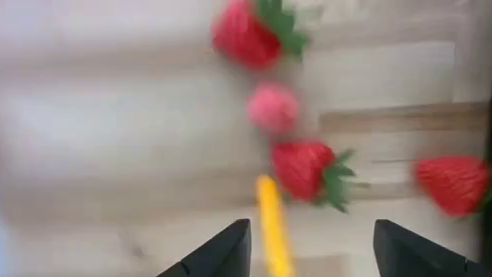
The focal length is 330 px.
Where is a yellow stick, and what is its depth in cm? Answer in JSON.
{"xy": [282, 270], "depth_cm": 19.3}
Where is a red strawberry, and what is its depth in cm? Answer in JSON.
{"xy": [454, 177], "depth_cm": 16.7}
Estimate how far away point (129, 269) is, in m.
0.199
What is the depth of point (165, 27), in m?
0.163
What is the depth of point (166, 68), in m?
0.168
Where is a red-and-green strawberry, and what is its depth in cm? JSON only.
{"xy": [255, 34], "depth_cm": 14.1}
